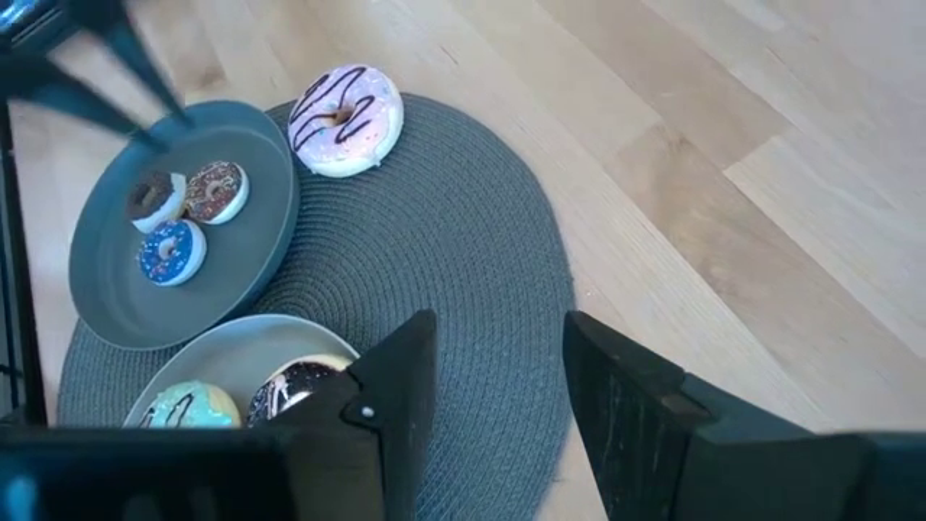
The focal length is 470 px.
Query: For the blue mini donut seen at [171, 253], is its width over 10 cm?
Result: no
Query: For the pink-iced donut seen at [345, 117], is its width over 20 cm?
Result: no
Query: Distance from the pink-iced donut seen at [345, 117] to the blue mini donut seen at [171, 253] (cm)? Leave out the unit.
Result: 15.9
